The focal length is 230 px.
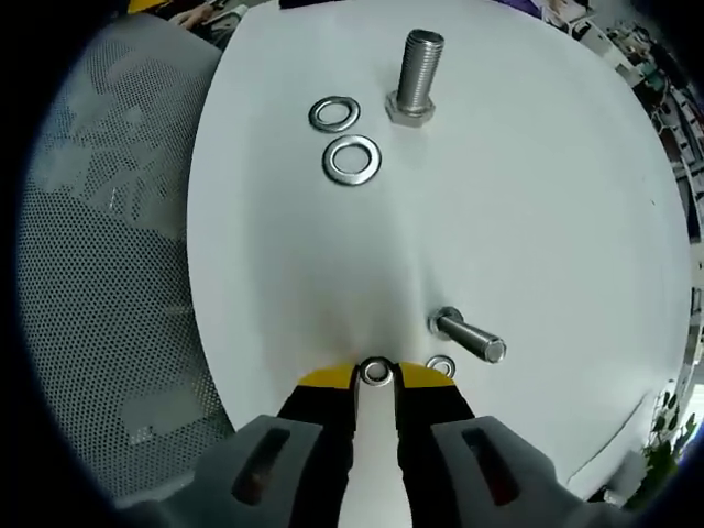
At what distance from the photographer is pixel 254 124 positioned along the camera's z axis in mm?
139

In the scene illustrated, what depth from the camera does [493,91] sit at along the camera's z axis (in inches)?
5.62

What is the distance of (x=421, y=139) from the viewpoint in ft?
0.449

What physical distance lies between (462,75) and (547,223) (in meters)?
0.148

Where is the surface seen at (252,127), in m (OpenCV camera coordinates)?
(-0.086, -0.103, 0.139)

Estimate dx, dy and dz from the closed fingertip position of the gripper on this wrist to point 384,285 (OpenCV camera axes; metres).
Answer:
(-0.001, -0.043, 0.002)

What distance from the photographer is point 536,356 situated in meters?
0.125

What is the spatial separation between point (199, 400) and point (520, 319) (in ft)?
0.830

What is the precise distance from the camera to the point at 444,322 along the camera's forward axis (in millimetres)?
114

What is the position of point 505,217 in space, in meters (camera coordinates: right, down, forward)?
(0.093, -0.031, 0.133)

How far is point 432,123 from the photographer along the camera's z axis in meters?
0.138

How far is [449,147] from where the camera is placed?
0.137 metres

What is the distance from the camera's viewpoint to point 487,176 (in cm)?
13.5

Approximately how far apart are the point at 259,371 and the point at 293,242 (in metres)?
0.085

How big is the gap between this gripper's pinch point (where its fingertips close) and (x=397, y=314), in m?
0.027

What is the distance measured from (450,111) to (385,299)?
14.5 centimetres

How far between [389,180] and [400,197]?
12 millimetres

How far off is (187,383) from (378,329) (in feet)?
0.543

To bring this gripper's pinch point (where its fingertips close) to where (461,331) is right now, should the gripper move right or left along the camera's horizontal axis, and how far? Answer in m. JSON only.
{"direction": "right", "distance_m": 0.031}

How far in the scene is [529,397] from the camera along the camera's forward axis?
0.403 ft

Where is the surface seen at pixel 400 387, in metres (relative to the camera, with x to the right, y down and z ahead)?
(0.014, 0.051, 0.085)

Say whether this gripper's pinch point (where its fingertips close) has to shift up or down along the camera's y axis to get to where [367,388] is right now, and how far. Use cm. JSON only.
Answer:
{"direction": "down", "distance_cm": 2.0}
